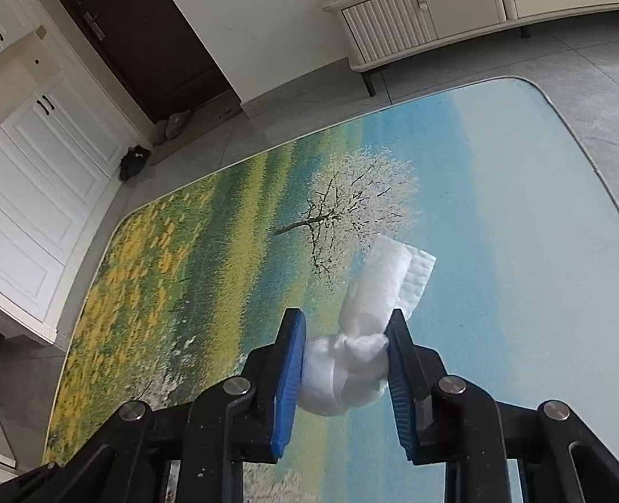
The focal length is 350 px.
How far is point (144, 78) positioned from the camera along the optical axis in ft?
6.861

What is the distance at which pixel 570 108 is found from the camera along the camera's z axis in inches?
29.97

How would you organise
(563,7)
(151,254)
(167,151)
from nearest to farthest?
(151,254), (563,7), (167,151)

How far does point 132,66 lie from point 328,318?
101.32 inches

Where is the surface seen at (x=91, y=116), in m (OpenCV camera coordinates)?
(-1.533, -0.891, 1.953)

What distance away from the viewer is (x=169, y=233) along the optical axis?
1.290ft

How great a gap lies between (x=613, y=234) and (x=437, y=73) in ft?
4.095

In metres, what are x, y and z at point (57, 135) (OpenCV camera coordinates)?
(-1.606, -0.687, 1.685)

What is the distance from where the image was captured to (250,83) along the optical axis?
1550mm

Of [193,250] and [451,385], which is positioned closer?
[451,385]

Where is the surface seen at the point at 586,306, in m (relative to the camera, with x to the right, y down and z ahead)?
(0.145, 0.032, 0.142)

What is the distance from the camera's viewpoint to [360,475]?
15.5 cm

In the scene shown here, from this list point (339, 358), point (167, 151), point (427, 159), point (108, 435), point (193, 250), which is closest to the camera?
point (108, 435)

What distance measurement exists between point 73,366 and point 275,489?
33.2 centimetres

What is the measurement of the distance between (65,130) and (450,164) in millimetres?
2361

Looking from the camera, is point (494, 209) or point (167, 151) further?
point (167, 151)

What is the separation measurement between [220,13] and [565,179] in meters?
1.568

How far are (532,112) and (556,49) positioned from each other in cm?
122.4

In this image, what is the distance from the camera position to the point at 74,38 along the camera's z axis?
167.5 cm

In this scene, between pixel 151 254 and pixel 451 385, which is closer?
pixel 451 385

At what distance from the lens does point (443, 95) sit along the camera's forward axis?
0.297m

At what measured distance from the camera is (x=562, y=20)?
100.7 cm

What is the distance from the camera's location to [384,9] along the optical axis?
0.977m
